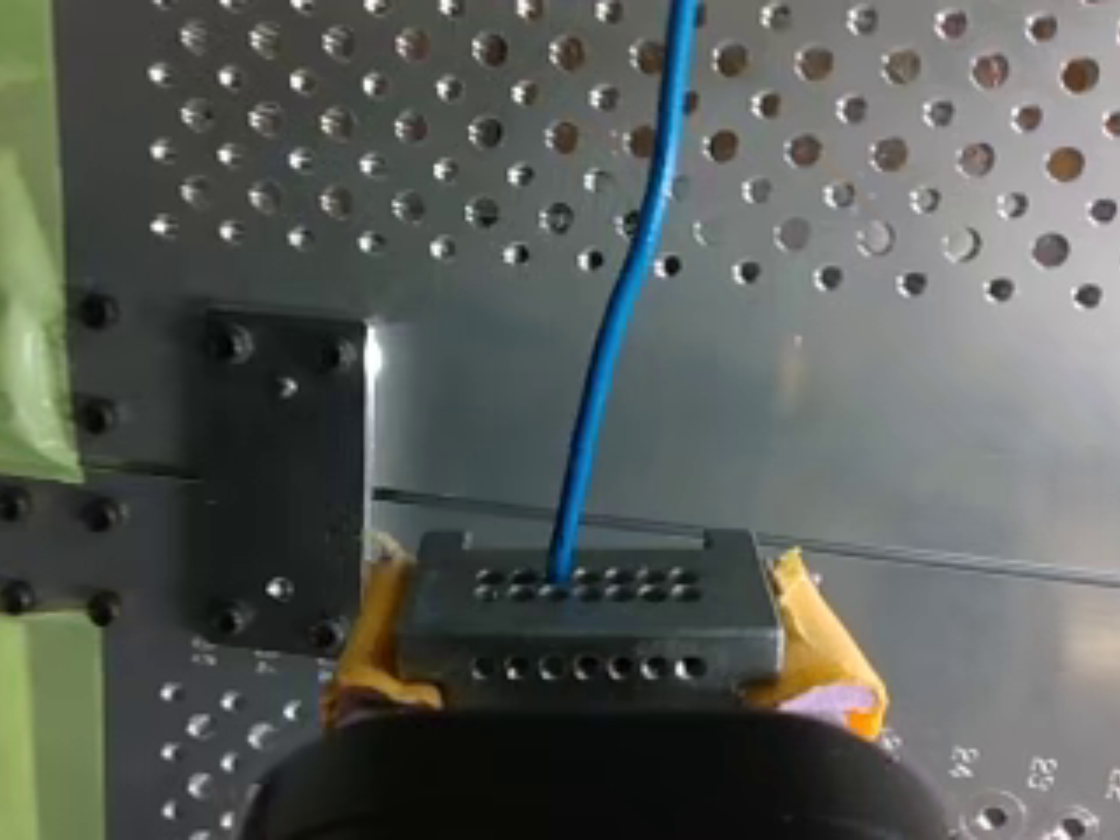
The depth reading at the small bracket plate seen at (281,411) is 29.3 cm.
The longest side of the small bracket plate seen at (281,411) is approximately 9.7 cm.
